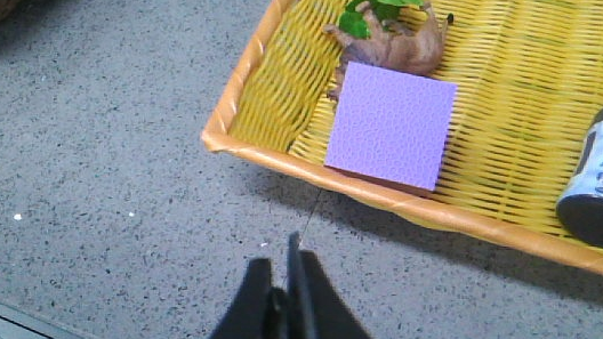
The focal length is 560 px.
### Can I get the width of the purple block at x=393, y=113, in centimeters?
5.9 centimeters

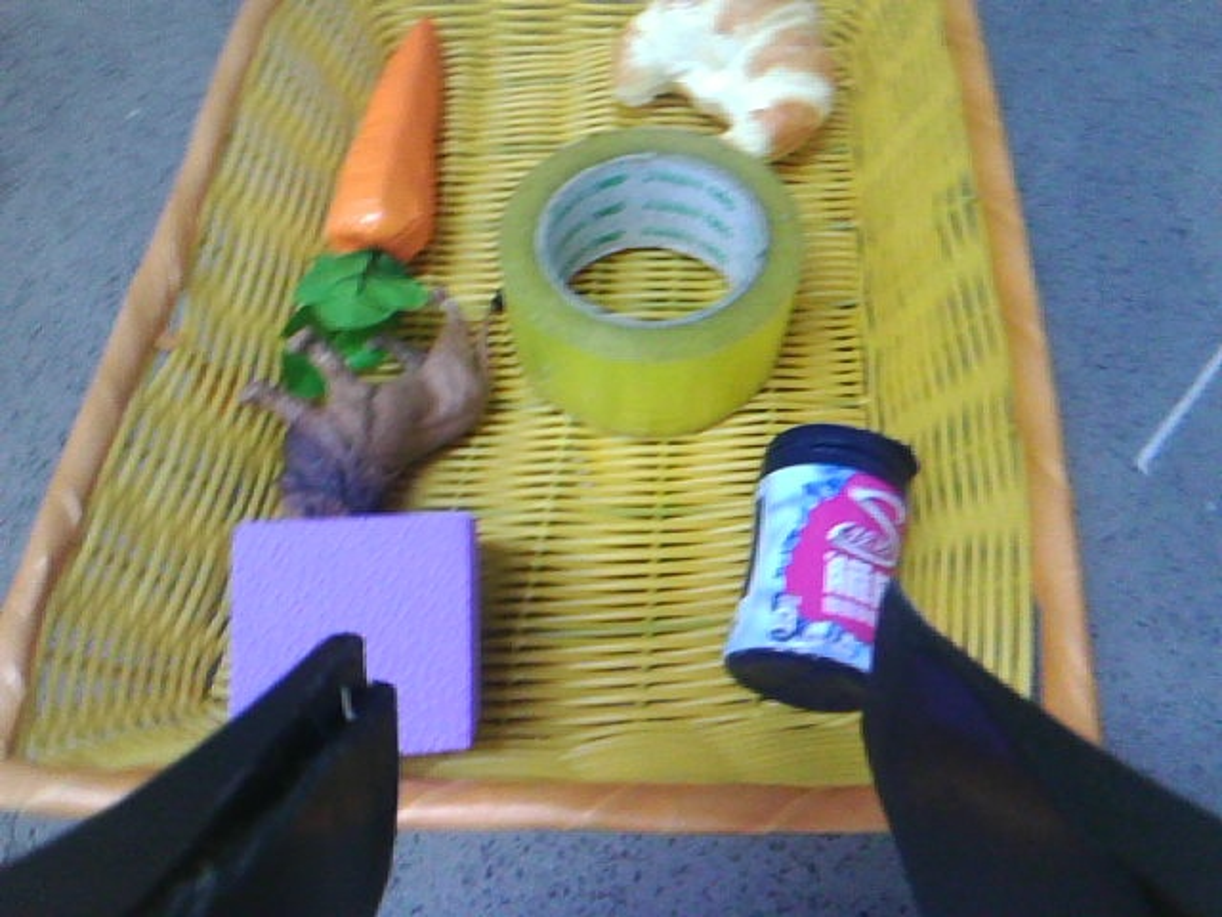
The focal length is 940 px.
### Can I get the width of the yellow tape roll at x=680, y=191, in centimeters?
10.1 centimeters

